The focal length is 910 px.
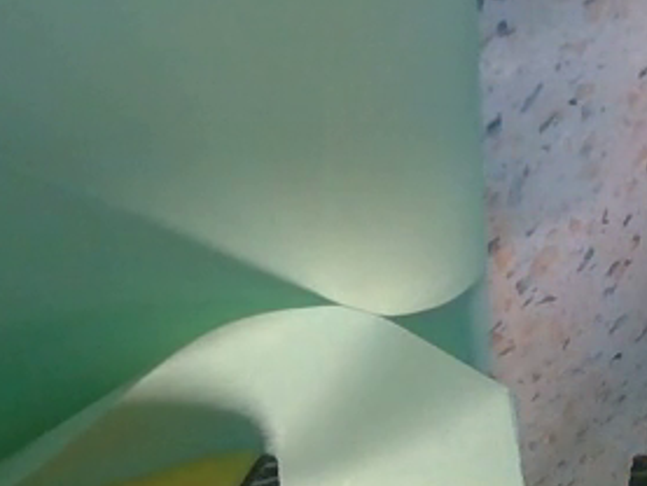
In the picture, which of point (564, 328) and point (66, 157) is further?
point (564, 328)

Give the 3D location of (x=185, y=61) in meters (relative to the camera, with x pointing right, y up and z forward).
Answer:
(-0.010, 0.013, 0.065)

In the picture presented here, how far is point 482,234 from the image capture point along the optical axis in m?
0.097

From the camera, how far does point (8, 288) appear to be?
0.068 meters

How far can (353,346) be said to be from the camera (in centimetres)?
9.4

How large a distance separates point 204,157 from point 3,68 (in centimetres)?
1.7

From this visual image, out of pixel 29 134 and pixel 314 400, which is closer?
pixel 29 134

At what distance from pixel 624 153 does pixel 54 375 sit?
0.068 metres

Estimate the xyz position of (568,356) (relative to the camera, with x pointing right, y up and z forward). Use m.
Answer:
(0.034, -0.016, 0.126)

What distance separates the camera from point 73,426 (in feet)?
0.257

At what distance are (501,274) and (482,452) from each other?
1.19 inches

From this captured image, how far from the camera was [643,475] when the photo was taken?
87 mm

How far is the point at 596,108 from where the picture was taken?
98 mm

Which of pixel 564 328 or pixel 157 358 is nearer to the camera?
pixel 157 358

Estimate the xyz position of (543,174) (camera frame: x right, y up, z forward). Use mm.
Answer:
(24, 8, 99)

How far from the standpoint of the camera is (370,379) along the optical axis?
9.9 centimetres

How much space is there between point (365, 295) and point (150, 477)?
0.025m

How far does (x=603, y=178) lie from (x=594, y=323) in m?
0.027

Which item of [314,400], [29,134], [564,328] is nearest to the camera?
[29,134]

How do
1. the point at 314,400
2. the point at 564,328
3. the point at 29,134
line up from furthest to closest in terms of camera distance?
the point at 564,328 → the point at 314,400 → the point at 29,134

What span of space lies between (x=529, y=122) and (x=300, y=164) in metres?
0.029

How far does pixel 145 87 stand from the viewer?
6.5cm

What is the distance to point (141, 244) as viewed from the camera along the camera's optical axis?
0.236 feet
